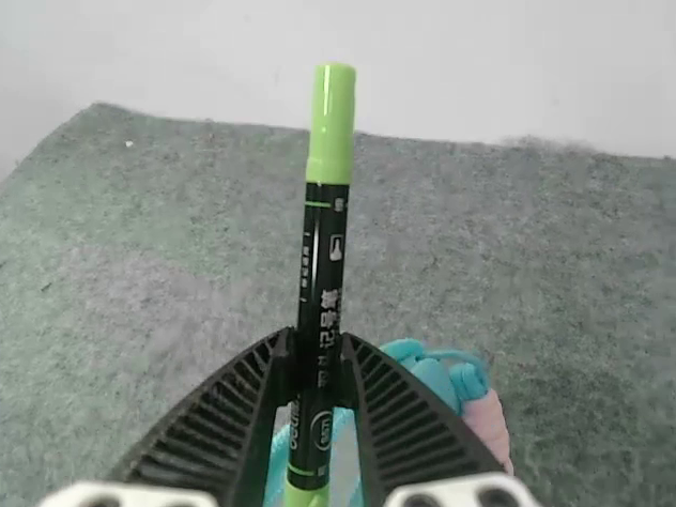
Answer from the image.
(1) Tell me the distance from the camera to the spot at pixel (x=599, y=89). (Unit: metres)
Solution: 0.483 metres
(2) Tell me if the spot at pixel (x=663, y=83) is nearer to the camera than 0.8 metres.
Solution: yes
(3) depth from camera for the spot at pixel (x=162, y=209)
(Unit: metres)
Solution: 0.531 metres
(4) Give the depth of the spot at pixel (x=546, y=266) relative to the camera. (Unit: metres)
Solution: 0.424 metres
